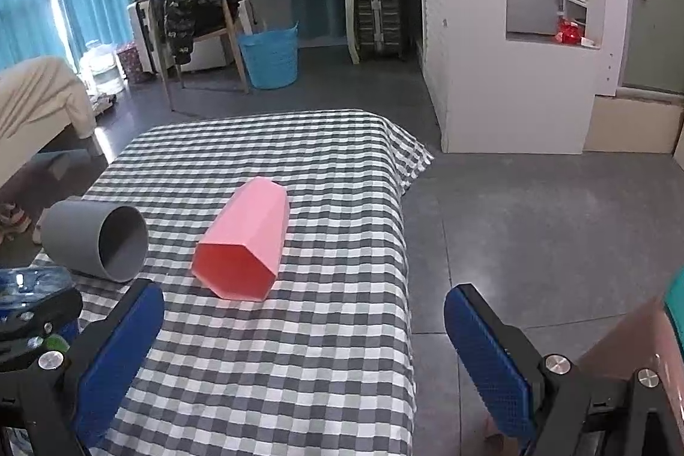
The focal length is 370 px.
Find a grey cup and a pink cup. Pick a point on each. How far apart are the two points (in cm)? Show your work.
Grey cup: at (95, 237), depth ≈ 26.9 cm
Pink cup: at (242, 240), depth ≈ 24.9 cm
Offset in the image plane ≈ 13.1 cm
Depth offset = 26.9 - 24.9 = 2.0 cm
Total distance = √(offset in the image plane² + depth offset²) = √(13.1² + 2.0²) = 13.3 cm
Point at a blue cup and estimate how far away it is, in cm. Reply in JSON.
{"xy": [17, 282], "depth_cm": 14.9}
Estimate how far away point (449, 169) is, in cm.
122.8
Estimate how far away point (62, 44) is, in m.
2.933
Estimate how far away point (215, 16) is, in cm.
174.3
